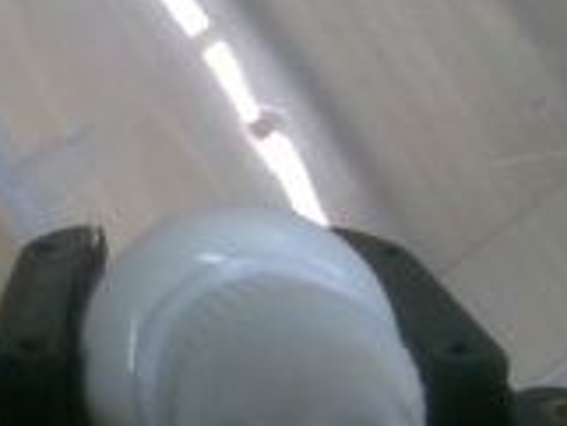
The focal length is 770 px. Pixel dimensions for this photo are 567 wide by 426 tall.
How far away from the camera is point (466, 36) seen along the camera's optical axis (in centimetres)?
26.6

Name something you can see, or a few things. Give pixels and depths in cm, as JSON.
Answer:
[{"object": "bottle", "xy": [255, 378], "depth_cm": 6.8}]

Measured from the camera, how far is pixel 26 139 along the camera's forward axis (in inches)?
9.05

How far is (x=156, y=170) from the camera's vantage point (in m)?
0.240

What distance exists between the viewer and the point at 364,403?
0.066 meters

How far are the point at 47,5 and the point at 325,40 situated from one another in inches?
3.51

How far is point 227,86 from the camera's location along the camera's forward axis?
0.246 metres

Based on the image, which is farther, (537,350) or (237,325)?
(537,350)

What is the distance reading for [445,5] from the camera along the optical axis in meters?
0.264

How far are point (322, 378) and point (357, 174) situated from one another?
0.192 meters

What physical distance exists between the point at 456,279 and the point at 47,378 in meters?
0.205

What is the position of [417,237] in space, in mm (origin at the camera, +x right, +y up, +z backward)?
(42, -8, -260)

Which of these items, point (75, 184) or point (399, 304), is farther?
point (75, 184)

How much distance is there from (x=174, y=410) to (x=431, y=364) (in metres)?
0.026

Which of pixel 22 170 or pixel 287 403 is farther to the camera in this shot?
pixel 22 170

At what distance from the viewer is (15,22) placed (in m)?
0.230

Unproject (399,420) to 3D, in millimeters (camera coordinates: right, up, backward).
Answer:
(9, -17, -67)

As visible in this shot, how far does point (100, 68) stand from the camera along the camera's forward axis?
0.774 feet
